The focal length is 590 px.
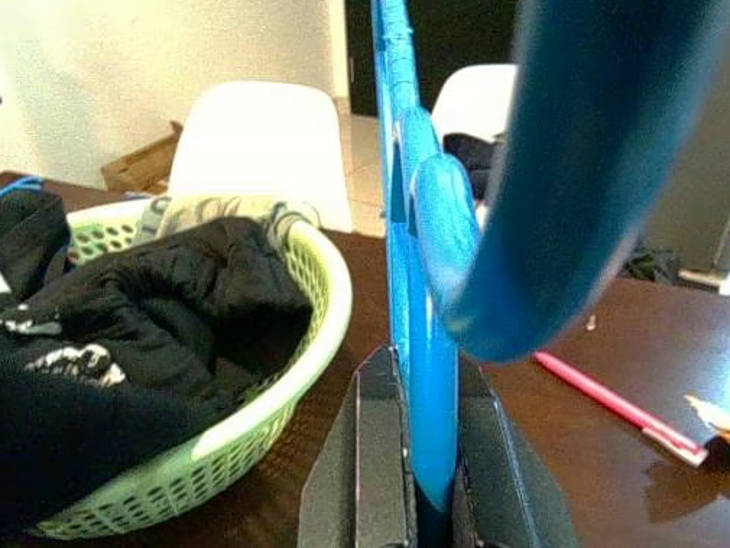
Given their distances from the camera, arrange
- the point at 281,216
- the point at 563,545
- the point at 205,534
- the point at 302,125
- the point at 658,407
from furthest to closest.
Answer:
the point at 302,125, the point at 281,216, the point at 658,407, the point at 205,534, the point at 563,545

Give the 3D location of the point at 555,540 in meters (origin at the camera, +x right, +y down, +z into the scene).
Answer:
(0.022, 0.030, 0.066)

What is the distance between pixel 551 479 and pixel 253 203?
1.378ft

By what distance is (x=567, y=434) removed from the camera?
1.270ft

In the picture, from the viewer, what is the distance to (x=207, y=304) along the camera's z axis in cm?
41.0

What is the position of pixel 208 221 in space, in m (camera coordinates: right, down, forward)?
(-0.121, -0.040, 0.452)

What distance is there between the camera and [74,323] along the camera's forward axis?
37.0 cm

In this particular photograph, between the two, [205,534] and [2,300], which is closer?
[205,534]

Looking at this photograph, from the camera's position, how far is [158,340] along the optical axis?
37.0 centimetres

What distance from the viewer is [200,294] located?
0.41 m

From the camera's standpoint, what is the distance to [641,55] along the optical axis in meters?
0.04

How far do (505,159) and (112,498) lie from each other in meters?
0.27

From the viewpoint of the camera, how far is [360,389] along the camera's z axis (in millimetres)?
84

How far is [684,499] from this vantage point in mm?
340

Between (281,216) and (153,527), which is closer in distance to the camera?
(153,527)

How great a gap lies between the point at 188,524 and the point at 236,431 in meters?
0.11

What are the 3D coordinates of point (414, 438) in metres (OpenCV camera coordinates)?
(0.006, 0.021, 0.073)

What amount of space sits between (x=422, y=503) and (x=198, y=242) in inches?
15.64

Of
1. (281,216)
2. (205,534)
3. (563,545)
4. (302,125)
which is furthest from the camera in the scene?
(302,125)

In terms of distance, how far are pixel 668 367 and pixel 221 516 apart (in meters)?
0.33

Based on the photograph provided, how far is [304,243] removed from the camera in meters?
0.44

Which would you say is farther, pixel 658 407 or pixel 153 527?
pixel 658 407
